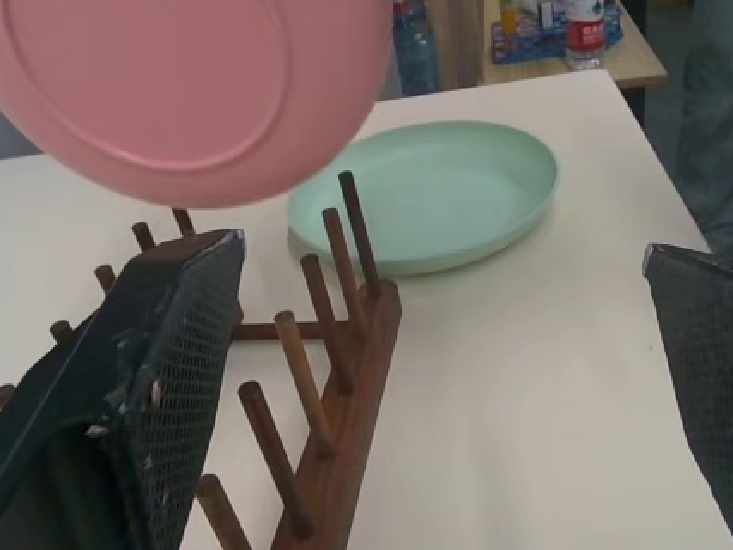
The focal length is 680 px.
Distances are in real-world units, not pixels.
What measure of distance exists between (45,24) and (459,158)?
12.54 inches

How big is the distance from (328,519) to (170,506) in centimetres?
20.1

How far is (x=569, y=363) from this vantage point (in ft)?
1.077

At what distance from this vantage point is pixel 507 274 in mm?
393

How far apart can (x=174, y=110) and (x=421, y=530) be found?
0.632 feet

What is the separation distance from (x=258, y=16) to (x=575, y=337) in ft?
0.714

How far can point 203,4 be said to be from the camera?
0.762 ft

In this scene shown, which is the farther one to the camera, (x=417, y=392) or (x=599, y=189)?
(x=599, y=189)

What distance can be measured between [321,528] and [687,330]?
201 millimetres

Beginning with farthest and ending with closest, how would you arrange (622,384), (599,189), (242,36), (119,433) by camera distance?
(599,189) → (622,384) → (242,36) → (119,433)

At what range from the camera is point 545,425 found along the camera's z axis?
11.93 inches

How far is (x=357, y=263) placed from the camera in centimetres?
40.2

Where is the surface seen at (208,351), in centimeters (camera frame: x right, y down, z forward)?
(-2.0, 1.0, 8.7)

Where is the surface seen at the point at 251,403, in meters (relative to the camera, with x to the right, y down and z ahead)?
(-0.036, 0.040, 0.218)

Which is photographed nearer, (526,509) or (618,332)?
(526,509)

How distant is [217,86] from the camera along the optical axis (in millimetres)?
252

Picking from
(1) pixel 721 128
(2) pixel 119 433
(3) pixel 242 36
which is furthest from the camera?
(1) pixel 721 128

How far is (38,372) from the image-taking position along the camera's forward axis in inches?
2.64

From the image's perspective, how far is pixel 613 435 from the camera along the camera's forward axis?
0.952 feet

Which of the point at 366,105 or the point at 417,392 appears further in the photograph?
the point at 417,392

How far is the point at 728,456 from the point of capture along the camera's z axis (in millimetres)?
79

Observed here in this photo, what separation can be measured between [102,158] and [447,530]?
0.206 meters

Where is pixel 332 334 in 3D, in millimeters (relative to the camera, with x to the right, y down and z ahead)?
(-15, 26, 304)
